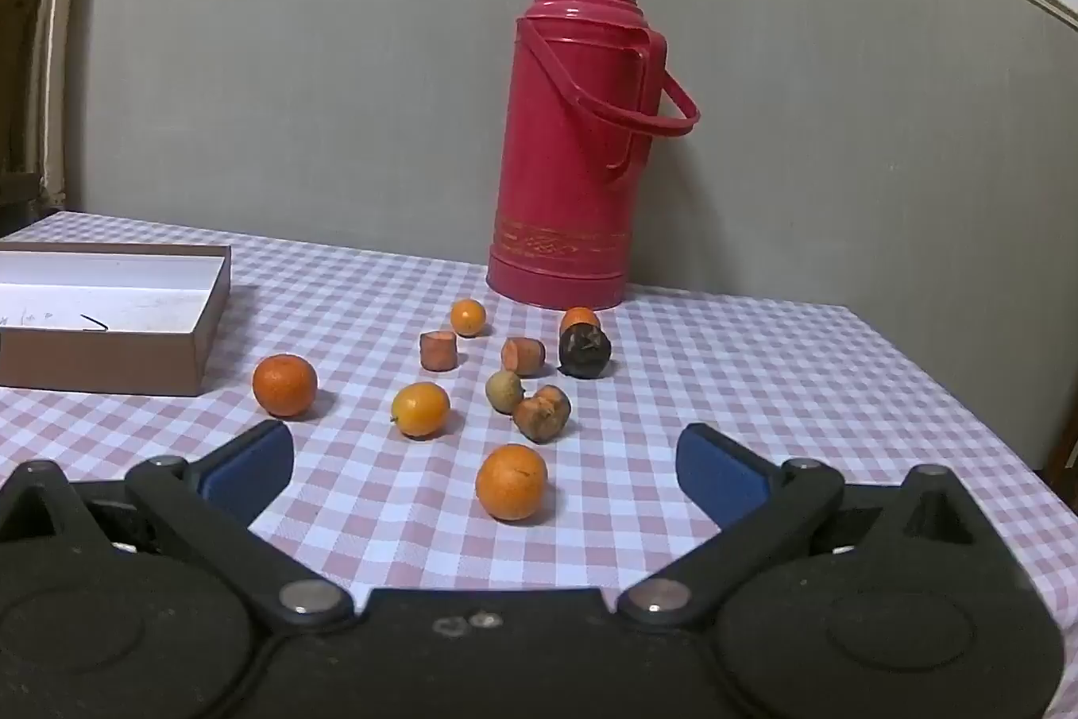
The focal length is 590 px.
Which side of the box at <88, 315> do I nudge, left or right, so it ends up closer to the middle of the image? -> Left
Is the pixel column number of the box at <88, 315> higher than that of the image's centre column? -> No
